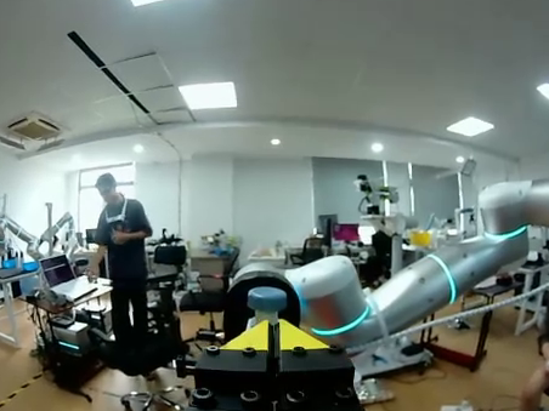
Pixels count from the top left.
nearer to lens (point column 171, row 33 / point column 414, row 235) = point column 171, row 33
sensor-to-point column 286, row 178 distance (feet) = 16.7
estimated depth of point column 148, row 189 (feet) = 15.4
farthest of point column 151, row 127 and point column 366, row 84 = point column 151, row 127
point column 151, row 127 to point column 366, row 84 dist (feet) = 9.3
point column 252, row 119 range from camera (feet) = 11.2
